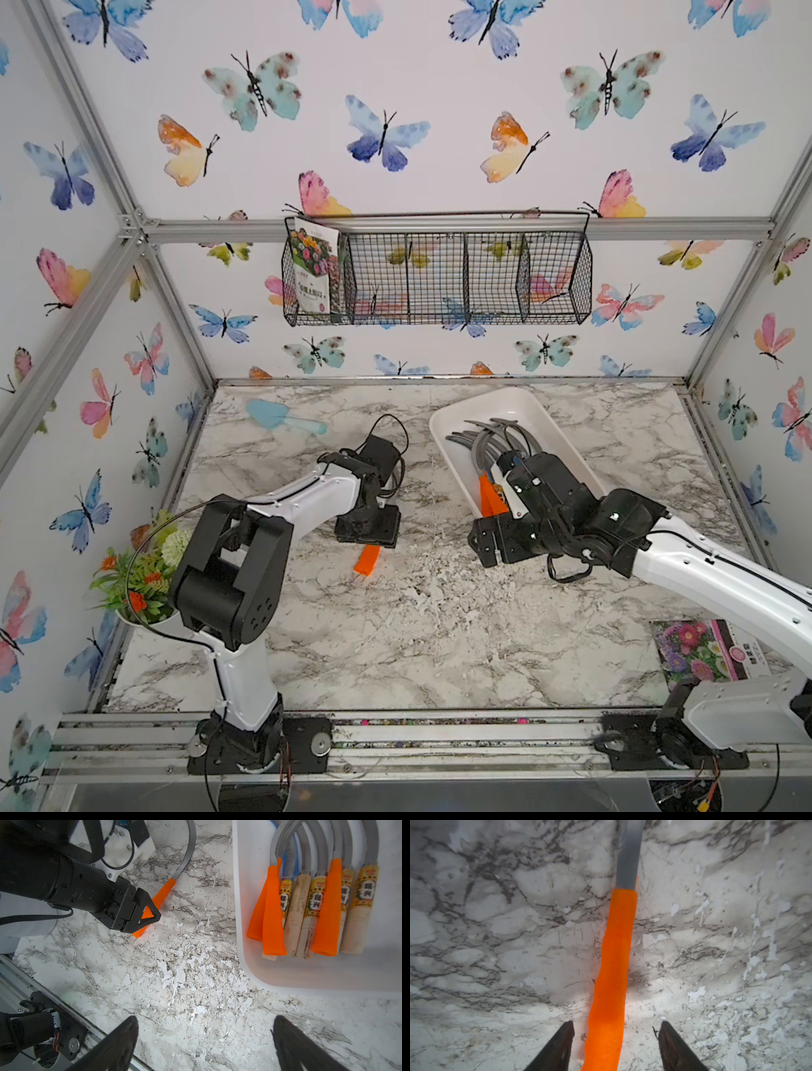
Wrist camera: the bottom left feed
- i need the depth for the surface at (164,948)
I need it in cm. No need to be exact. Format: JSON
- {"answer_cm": 30}
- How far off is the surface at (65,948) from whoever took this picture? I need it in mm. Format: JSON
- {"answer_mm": 376}
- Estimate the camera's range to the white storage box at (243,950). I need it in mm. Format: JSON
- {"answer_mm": 195}
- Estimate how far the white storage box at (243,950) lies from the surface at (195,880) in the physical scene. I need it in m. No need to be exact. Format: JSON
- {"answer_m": 0.19}
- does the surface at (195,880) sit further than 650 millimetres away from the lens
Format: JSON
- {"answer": false}
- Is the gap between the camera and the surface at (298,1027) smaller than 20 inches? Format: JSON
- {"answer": true}
